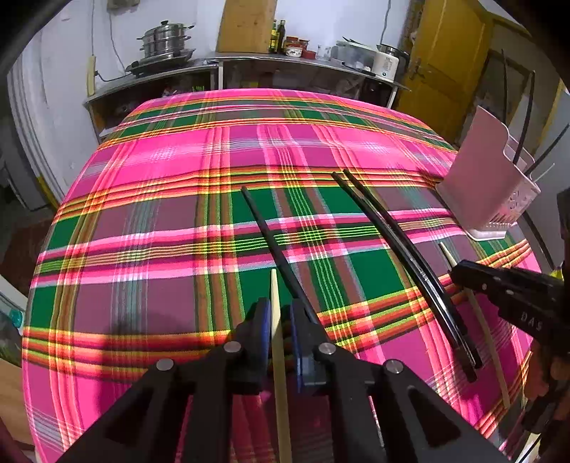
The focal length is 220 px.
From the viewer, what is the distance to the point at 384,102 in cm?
109.6

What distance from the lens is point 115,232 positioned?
0.139 meters

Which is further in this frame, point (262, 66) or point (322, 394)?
point (262, 66)

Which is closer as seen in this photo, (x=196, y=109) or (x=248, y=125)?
(x=248, y=125)

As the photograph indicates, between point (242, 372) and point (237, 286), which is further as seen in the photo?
point (237, 286)

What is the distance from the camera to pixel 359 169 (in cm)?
22.5

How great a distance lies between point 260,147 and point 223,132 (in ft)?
0.206

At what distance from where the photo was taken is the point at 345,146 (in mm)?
251

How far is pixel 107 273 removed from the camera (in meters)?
0.120

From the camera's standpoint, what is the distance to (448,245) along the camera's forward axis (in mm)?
179

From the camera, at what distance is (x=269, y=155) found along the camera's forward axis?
0.704 feet

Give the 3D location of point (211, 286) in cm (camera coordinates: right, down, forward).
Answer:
(-4.4, 2.3, 13.0)

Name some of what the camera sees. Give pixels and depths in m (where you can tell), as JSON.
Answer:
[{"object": "metal counter", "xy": [252, 57]}, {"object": "single black chopstick", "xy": [270, 238], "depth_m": 0.156}, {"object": "yellow door", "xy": [445, 60]}, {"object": "pale wooden chopstick", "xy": [276, 320], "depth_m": 0.115}]

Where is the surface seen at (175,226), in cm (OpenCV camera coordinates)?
(-8.1, -1.7, 15.1)

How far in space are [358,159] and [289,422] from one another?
26.5 cm

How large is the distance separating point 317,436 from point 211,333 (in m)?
0.085

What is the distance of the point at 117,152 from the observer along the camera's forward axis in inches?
8.04

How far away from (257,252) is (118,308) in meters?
0.104
